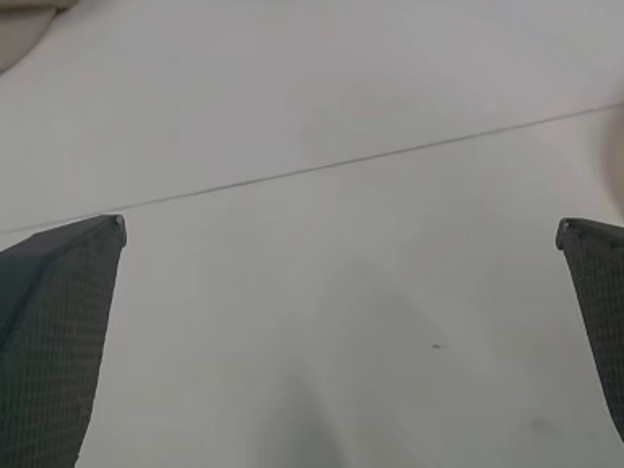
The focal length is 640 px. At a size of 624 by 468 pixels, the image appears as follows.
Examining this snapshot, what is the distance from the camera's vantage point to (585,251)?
0.318ft

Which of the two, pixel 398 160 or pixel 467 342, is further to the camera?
pixel 398 160

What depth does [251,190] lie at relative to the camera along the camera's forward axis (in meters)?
0.248

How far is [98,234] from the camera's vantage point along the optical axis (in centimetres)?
9.1

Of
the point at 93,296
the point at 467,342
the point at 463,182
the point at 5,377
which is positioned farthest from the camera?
the point at 463,182

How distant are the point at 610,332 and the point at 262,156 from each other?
187 mm

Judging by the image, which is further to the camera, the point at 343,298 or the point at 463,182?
the point at 463,182

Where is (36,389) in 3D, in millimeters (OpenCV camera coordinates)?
(-30, 17, 69)

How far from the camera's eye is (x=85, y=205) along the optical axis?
24.8 cm

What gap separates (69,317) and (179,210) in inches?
6.57

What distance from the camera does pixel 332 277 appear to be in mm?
213

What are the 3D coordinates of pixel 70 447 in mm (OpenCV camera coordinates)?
(-29, 26, 77)

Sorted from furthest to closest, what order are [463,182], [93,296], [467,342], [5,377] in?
[463,182]
[467,342]
[93,296]
[5,377]

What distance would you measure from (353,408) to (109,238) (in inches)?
4.07

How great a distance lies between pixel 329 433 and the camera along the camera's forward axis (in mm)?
174

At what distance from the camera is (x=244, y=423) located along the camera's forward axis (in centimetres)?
17.5

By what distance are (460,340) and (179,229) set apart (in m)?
0.107

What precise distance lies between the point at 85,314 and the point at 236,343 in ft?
0.369

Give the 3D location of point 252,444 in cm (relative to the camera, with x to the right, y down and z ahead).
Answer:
(-1.6, 5.5, 17.1)

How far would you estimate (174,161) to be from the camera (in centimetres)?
26.3

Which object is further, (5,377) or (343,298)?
(343,298)

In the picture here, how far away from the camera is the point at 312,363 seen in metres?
0.189

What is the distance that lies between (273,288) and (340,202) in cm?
4.8
